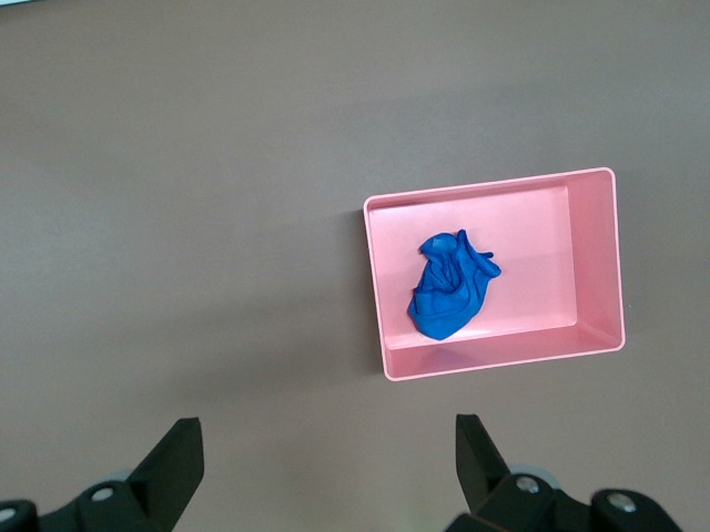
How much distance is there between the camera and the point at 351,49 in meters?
0.603

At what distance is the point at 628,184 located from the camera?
63.2 cm

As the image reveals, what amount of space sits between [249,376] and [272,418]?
0.252ft

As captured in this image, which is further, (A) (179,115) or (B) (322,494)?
(B) (322,494)

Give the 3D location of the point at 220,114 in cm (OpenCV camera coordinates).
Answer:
(-19.6, -21.9, 61.1)

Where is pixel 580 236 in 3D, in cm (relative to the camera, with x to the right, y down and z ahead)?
(32.1, -4.5, 61.4)

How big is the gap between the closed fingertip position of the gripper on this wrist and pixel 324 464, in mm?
576

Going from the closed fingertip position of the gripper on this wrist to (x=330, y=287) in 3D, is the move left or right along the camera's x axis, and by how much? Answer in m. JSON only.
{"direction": "left", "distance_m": 0.031}

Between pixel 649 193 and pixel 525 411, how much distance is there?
38.1 cm

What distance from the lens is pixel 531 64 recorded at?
1.999 feet

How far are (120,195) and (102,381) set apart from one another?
0.287 m

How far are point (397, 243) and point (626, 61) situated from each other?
41.9 cm

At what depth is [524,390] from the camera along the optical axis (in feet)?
2.196

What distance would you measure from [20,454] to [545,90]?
97.1 centimetres

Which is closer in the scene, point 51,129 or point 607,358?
point 51,129

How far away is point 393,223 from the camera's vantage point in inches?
24.94

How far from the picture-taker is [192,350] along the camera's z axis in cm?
65.2

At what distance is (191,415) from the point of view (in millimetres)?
664

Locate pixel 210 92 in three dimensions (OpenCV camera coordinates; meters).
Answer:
(-0.210, -0.249, 0.607)

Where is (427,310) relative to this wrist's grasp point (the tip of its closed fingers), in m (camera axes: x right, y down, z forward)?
(0.113, 0.003, 0.464)

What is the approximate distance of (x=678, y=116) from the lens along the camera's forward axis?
62.2 cm

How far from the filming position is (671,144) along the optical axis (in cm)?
62.7

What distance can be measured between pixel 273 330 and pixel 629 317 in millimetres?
548

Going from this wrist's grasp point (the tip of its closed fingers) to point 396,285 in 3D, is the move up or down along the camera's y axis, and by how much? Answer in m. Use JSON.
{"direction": "up", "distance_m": 0.033}
